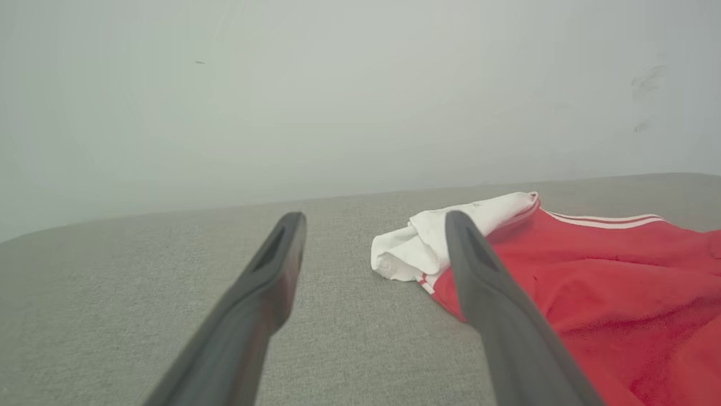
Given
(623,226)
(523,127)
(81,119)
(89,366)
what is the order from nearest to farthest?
(89,366), (623,226), (81,119), (523,127)

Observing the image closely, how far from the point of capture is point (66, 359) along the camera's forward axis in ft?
0.848

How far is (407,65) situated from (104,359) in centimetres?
55.1

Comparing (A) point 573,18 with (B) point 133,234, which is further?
(A) point 573,18

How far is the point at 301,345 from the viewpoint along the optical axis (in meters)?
0.257

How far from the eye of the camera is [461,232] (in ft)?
0.301

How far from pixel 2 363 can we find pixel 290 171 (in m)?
0.454

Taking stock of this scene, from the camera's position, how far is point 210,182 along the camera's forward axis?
65.0cm

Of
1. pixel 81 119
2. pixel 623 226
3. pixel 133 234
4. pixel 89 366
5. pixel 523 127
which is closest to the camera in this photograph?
pixel 89 366

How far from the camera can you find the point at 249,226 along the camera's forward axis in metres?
0.420

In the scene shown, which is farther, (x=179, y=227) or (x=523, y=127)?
(x=523, y=127)

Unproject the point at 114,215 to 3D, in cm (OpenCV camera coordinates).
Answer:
(-44.0, 2.3, 65.8)

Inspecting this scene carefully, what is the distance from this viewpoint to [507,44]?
0.597 meters

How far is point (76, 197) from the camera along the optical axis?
636 mm

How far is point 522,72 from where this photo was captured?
622 mm

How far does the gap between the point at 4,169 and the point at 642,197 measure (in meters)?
0.991

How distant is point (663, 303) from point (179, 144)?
0.668 metres

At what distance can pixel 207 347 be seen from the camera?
0.067 metres

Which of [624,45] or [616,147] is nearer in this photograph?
[624,45]

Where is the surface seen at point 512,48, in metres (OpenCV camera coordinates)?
(0.270, -0.276, 0.601)

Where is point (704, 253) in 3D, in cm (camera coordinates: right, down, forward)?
(30.8, 4.6, 28.4)

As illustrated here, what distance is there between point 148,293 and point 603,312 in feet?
1.169

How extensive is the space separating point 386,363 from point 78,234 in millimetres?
407
